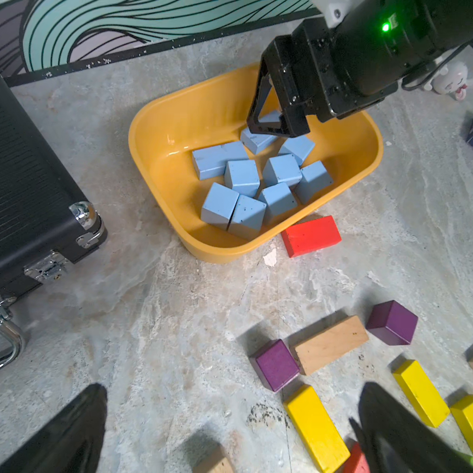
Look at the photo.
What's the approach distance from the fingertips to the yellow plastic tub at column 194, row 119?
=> The yellow plastic tub: 26.4 centimeters.
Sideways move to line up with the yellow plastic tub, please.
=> Looks like 4.3 centimeters to the left.
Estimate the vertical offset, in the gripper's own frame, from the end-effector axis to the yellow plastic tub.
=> I'd say 6.8 centimeters up.
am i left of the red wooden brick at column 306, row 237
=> Yes
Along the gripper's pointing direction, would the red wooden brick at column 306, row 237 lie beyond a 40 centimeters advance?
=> No
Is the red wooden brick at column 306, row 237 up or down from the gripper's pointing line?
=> Go down.
